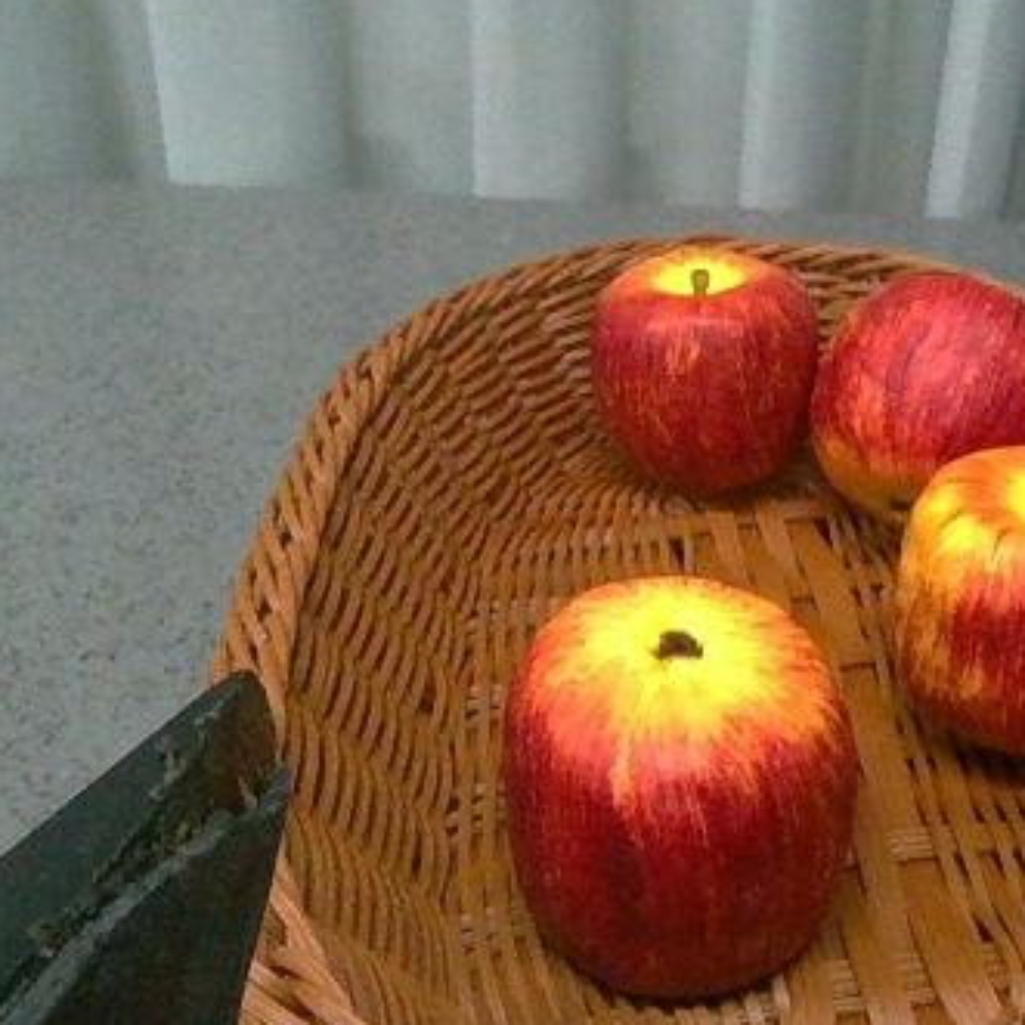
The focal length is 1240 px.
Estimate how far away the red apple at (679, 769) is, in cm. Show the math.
True size ≈ 7.7 cm
Edges: (679, 577), (679, 995)
Size in pixels = 995 − 577 = 418 px
Depth = focal length × true size / size in pixels = 1240 × 7.7 / 418 = 22.8 cm
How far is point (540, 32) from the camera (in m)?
0.618
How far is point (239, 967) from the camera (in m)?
0.092
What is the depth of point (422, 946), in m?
0.227
